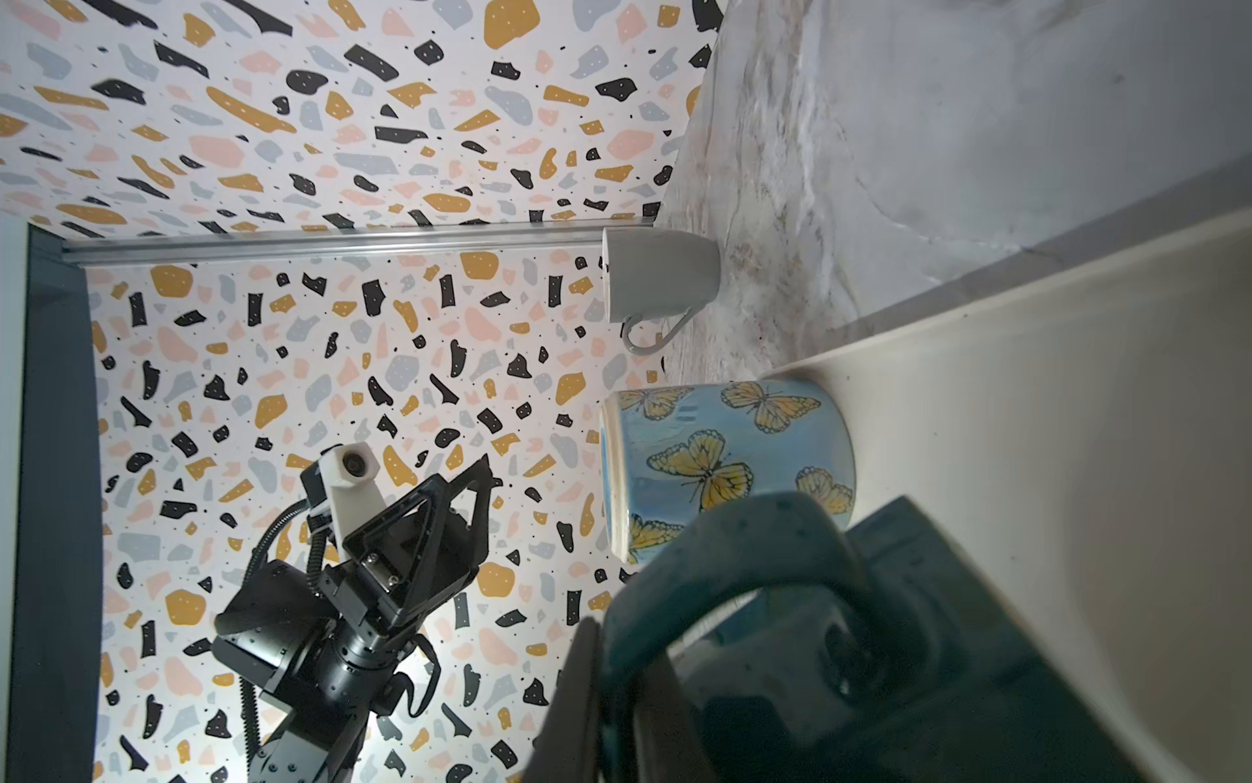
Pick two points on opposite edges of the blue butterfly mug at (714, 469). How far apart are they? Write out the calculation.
Real size ≈ 11.7 cm
Opposite edges: (604, 479), (852, 457)
Size in the image = √((852 - 604)² + (479 - 457)²) = 249 px
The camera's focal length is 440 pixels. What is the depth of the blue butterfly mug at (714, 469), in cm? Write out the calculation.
Depth = focal length · real size / size in the image = 440 · 11.7 / 249 = 20.7 cm
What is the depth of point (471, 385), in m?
0.757
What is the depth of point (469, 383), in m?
0.757
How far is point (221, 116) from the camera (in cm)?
48.0
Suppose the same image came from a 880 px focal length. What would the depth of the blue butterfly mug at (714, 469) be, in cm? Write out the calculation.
Depth = focal length · real size / size in the image = 880 · 11.7 / 249 = 41.3 cm
